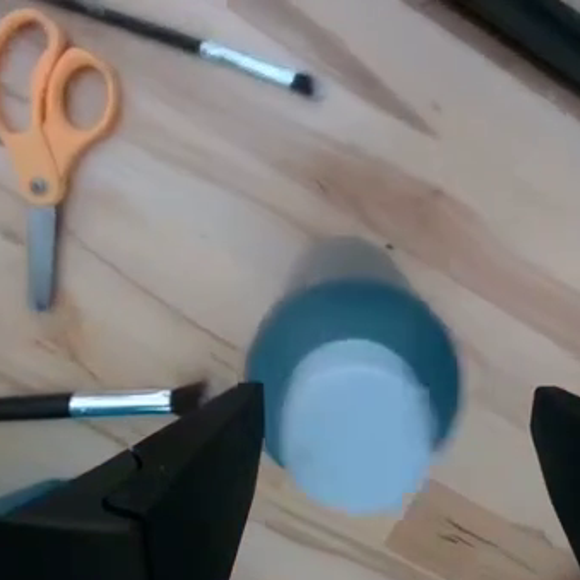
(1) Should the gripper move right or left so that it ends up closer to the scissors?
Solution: Left
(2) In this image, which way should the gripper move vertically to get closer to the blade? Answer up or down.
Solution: Up
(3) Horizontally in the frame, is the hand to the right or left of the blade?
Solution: Right
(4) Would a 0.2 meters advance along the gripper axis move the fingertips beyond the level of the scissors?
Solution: Yes
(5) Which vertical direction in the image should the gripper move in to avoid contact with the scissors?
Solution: Down
